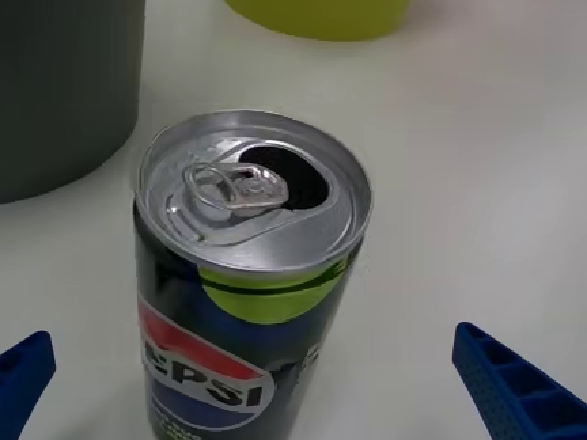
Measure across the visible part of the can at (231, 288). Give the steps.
Real span ≈ 4.7 cm
Edges: (135, 252), (329, 325)
Span in pixels = √((329 − 135)² + (325 − 252)²) = 207 px
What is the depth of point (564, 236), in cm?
26.8
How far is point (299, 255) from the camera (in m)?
0.10
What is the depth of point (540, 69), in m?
0.40
